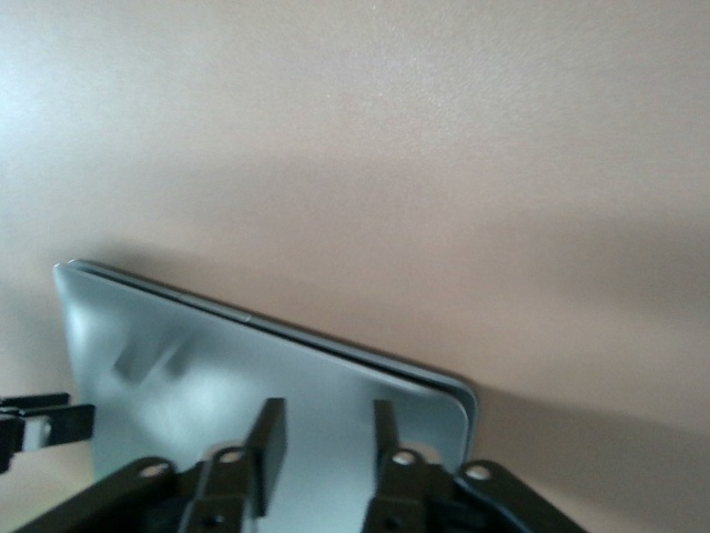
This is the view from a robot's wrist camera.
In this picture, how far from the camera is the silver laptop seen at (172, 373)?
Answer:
27.1 cm
